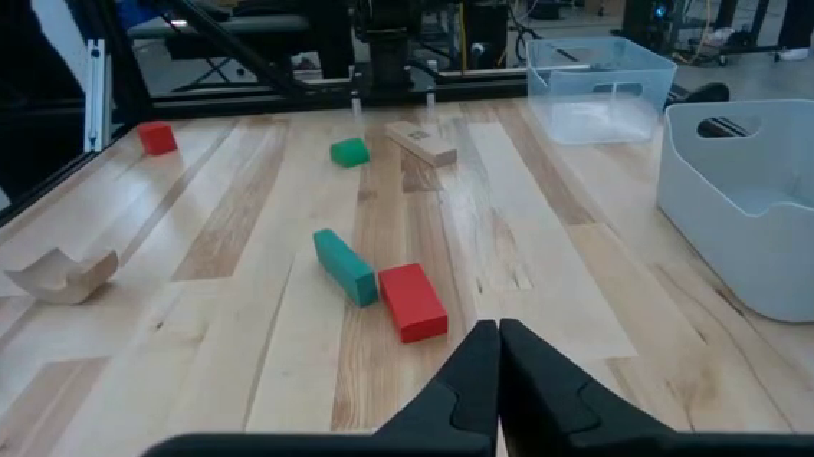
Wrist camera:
How far off are the gripper fingertips from the small green block at [350, 155]? I need it in centimetres. Number only.
43.7
Are my finger tips less than 9 cm off from the red block at [407, 292]? (Y/N)
N
I want to know the distance between the gripper fingertips and the plain light wood block at [59, 279]. I need it in centimetres. Number only.
35.4
